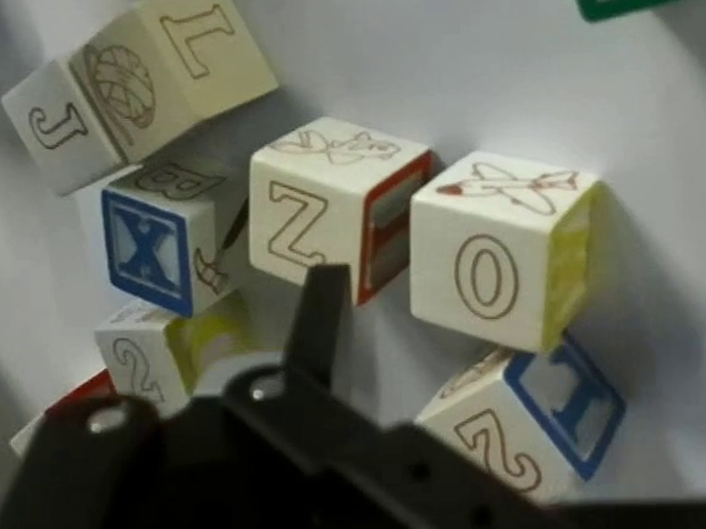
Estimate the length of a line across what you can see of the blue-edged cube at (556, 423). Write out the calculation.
Actual size ≈ 3.4 cm
Edge pixels: (473, 367), (603, 456)
Size in the image = sqrt((603 - 473)^2 + (456 - 367)^2) = 158 px
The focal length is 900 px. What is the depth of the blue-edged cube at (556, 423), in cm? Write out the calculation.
Distance from the camera = focal length * actual size / size in the image = 900 * 3.4 / 158 = 19.4 cm
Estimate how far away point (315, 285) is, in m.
0.145
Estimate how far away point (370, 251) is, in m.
0.200
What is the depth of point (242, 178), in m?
0.241
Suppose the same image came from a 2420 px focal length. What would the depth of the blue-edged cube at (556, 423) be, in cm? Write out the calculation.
Distance from the camera = focal length * actual size / size in the image = 2420 * 3.4 / 158 = 52.1 cm
